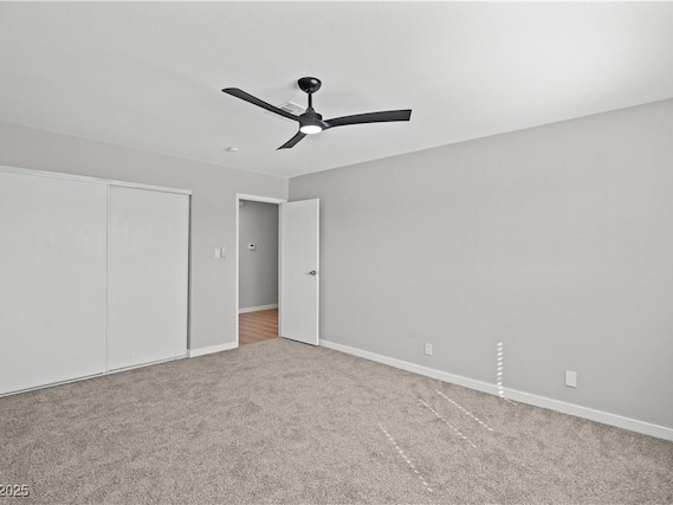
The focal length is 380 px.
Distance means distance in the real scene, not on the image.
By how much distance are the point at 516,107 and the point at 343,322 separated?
311 centimetres

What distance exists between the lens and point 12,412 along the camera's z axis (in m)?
3.02

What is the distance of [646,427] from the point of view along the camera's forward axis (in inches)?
106

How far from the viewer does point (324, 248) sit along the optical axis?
201 inches

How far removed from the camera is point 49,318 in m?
3.56

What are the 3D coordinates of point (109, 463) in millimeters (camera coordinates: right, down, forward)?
(-1398, 1298, 2334)

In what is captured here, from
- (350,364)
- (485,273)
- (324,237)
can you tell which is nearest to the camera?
(485,273)

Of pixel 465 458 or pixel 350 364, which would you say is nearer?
pixel 465 458

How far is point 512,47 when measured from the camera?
2.01 meters

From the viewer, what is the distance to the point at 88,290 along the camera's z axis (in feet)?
12.4

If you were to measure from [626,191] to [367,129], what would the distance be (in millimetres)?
2085

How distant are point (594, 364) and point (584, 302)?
49cm

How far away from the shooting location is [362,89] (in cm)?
253

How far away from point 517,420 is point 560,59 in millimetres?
2541

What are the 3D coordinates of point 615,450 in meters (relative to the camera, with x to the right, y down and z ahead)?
(1.87, 1.32, 2.49)

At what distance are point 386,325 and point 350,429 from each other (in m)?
1.74

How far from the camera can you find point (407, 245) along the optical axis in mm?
4171

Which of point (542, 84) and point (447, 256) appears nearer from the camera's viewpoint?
point (542, 84)

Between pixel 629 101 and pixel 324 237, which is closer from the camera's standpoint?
pixel 629 101

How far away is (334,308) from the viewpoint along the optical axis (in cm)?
498

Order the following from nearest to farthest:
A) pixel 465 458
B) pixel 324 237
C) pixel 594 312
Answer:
pixel 465 458, pixel 594 312, pixel 324 237

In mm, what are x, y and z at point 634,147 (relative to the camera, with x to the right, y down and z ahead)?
(2195, -774, 2745)

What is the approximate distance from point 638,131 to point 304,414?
3.31 meters
